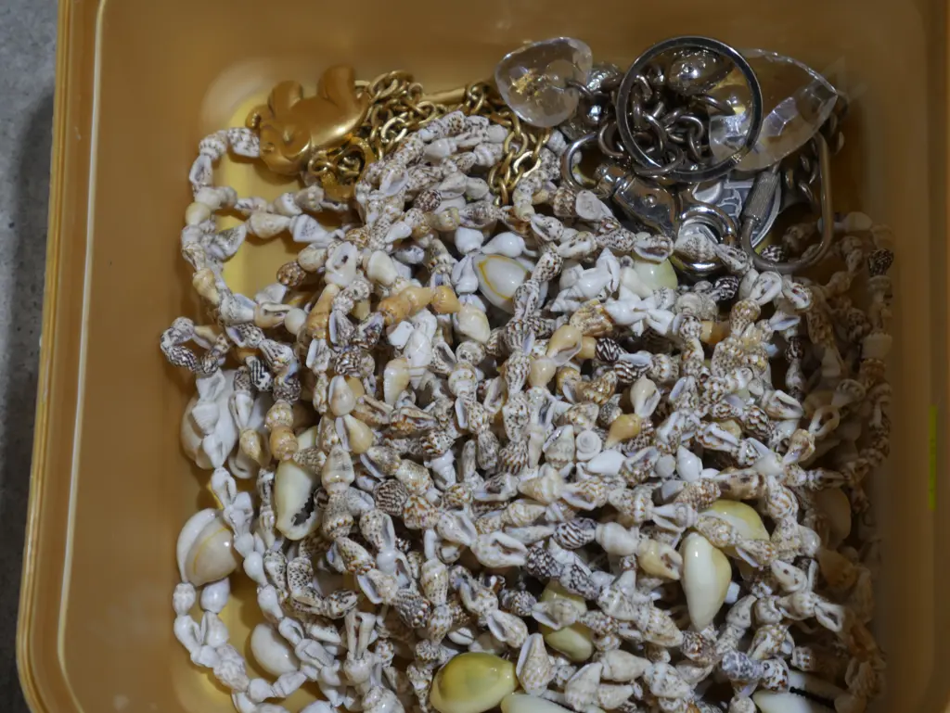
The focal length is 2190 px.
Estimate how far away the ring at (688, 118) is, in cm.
45.8
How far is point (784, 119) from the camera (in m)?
0.457
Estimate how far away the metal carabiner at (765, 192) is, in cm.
46.6
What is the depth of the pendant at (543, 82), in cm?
45.8
